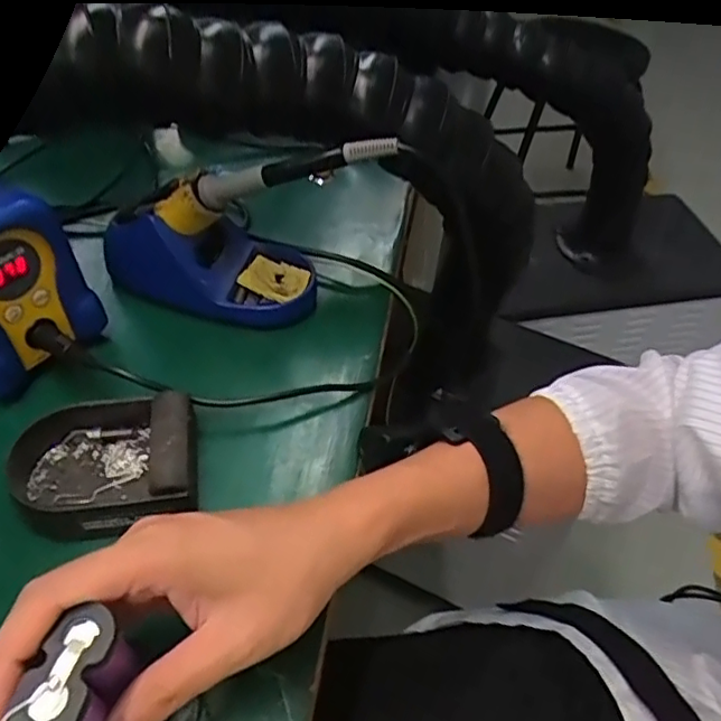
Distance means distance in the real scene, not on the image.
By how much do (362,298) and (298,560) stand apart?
29.2 centimetres

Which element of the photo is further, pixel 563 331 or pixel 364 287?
pixel 563 331

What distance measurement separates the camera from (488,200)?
1.967 feet

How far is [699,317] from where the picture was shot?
1.093 metres

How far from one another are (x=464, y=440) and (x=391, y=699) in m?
0.241

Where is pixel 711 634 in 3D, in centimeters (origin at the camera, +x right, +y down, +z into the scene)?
(23.5, 18.3, 43.6)

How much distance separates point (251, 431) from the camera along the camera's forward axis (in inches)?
16.61

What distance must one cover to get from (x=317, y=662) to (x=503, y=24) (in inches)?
32.97

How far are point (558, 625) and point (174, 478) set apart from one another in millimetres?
300

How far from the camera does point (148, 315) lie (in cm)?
50.8

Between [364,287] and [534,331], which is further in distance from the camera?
[534,331]

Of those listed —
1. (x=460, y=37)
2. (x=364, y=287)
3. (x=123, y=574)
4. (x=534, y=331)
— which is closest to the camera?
(x=123, y=574)

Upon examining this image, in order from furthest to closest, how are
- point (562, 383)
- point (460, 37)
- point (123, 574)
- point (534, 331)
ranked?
point (534, 331) → point (460, 37) → point (562, 383) → point (123, 574)

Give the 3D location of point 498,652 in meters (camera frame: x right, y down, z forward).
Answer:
(0.099, 0.208, 0.465)

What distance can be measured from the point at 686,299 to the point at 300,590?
100.0 centimetres

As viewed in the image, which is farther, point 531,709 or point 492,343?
point 492,343

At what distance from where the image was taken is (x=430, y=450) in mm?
340

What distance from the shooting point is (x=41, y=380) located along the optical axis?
1.439 ft

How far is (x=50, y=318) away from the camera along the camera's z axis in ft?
1.416

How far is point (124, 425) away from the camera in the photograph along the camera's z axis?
406 mm

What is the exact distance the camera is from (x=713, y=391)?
1.083 ft

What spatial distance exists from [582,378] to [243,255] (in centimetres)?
27.9

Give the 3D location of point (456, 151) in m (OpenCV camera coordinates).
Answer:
(0.078, -0.170, 0.529)
